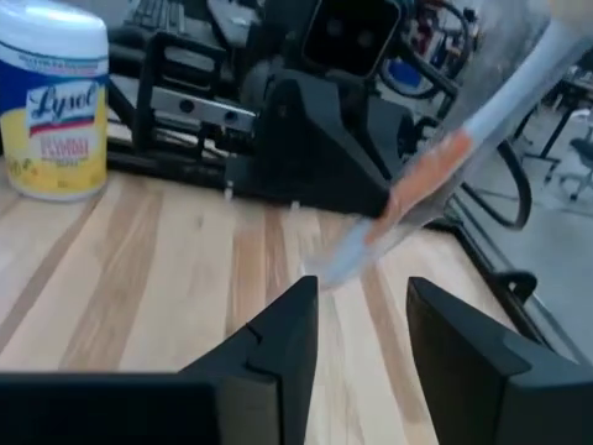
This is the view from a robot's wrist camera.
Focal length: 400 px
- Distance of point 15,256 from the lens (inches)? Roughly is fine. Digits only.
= 17
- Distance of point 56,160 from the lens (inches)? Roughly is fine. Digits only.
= 19
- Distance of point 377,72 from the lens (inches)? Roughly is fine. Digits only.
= 9
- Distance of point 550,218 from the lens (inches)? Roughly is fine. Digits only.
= 131
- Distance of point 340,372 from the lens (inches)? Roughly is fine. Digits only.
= 16
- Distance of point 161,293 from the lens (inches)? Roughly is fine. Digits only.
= 17
